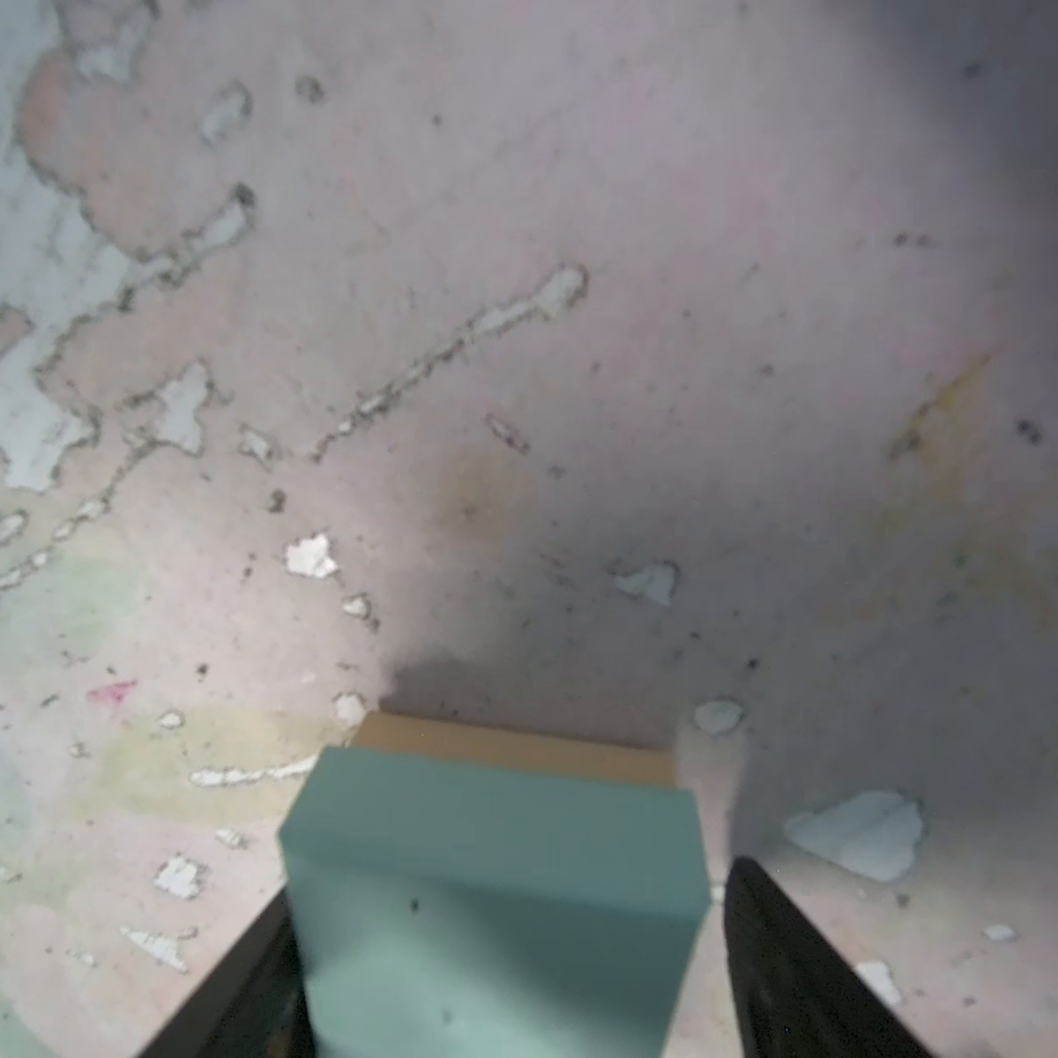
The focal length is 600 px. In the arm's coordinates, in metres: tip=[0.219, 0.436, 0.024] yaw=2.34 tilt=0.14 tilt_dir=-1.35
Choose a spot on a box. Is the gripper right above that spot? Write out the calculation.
Box: at (501, 825)
Spot straight below the gripper: (515, 887)
Error right in the image ≈ 0.000 m
Error up in the image ≈ 0.024 m
Image right, in the arm's axes = (cos(yaw), sin(yaw)) = (cos(2.34), sin(2.34)) = (-0.696, 0.718)
Image up, in the arm's axes = (-sin(yaw), cos(yaw)) = (-0.718, -0.696)
Move = error right × image right + error up × image up = 0.000 × (-0.696, 0.718) + 0.024 × (-0.718, -0.696) = (-0.017, -0.017) m
Goal = tip + move = (0.219, 0.436) + (-0.017, -0.017) = (0.202, 0.419) m
Distance to move = √((-0.017)² + (-0.017)²) = 0.024 m
Lined up (within 0.02 m)? 0.024 ≥ 0.02, so no
